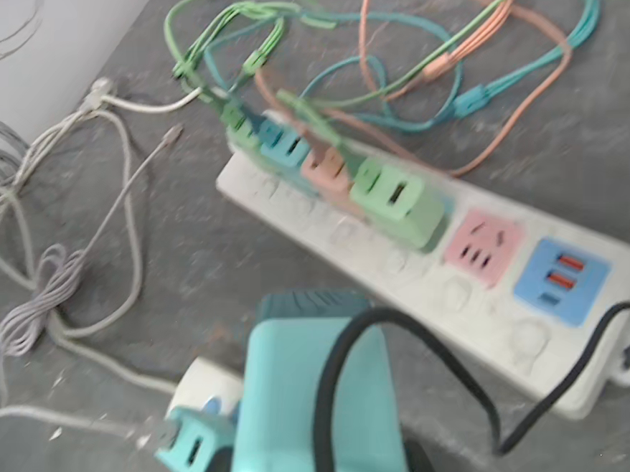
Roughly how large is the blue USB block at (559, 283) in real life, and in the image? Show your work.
True size: about 3.4 cm
Endpoints: (545, 312), (577, 249)
Size in the image = sqrt((577 - 545)^2 + (312 - 249)^2) = 71 px
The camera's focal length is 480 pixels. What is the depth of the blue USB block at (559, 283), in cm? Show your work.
Distance = focal length * true size / size in the image = 480 * 3.4 / 71 = 23.0 cm
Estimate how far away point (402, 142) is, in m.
0.367
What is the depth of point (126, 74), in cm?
66.8
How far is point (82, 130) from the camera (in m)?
0.655
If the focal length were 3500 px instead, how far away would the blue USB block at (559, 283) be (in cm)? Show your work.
Distance = focal length * true size / size in the image = 3500 * 3.4 / 71 = 167.6 cm
